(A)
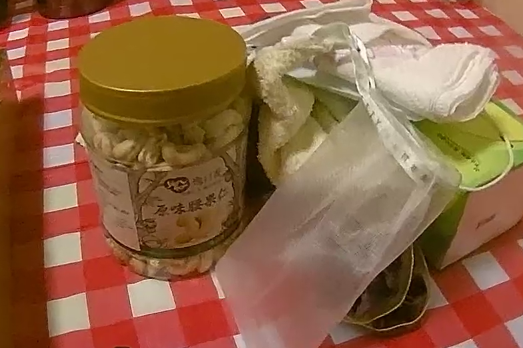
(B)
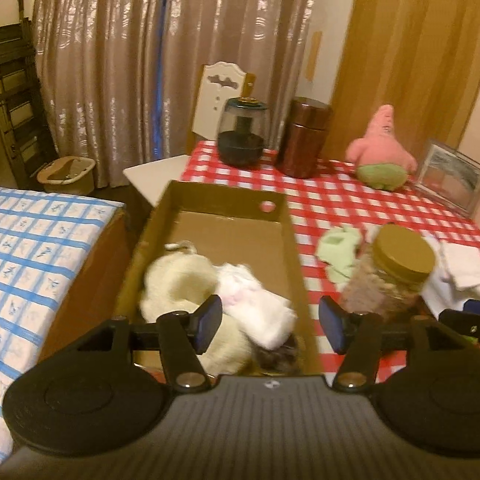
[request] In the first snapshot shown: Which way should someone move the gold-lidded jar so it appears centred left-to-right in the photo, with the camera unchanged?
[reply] right
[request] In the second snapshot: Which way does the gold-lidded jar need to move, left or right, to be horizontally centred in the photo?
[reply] left
